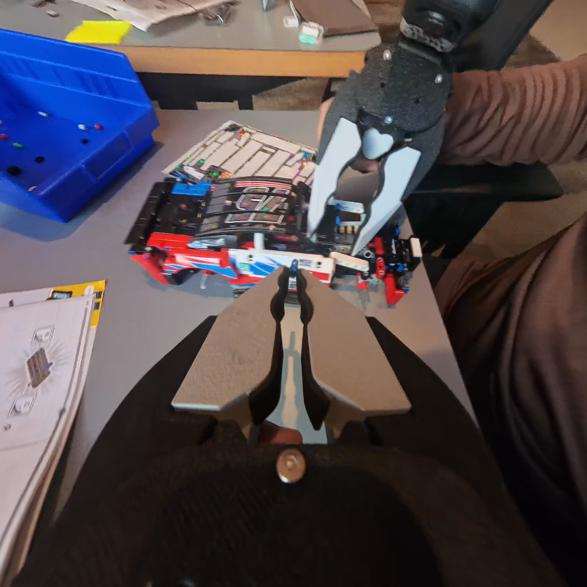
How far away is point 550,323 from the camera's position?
22.1 centimetres

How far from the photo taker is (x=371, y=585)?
0.121ft

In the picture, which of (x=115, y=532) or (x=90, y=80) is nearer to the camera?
(x=115, y=532)

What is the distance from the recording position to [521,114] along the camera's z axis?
280mm

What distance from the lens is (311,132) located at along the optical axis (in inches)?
16.21

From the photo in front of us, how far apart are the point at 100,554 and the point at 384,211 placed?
0.242 metres

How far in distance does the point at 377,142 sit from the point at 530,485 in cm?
34.2

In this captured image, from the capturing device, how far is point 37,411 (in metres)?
0.201

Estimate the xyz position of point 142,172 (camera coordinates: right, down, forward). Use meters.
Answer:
(-0.217, -0.174, 0.354)

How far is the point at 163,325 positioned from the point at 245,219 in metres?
0.132

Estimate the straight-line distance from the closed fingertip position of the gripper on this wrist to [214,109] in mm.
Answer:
449

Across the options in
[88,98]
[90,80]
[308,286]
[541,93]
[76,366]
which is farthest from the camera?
[88,98]

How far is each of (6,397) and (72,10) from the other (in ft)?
2.065

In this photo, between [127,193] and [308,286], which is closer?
[308,286]

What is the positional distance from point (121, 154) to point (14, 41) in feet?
0.719

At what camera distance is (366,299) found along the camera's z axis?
0.866ft

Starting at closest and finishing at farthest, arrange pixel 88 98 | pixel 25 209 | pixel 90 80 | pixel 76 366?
pixel 76 366 < pixel 25 209 < pixel 90 80 < pixel 88 98

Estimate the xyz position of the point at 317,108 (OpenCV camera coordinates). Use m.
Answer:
(0.168, -1.288, 1.719)

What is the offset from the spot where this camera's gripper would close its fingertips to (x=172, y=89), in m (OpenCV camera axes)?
(-0.212, -0.344, 0.281)

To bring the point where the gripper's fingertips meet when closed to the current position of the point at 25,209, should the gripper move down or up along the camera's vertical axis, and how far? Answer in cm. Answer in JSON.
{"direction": "up", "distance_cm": 8.9}

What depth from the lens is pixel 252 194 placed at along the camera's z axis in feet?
0.788

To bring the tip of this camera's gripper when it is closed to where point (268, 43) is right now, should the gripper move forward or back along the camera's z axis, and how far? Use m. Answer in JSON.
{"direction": "forward", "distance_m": 0.229}

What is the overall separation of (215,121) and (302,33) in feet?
0.615

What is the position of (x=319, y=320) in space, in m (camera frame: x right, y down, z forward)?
(0.010, 0.010, 0.094)

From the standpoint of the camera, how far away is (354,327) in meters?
0.090

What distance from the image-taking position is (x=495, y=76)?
0.271 m
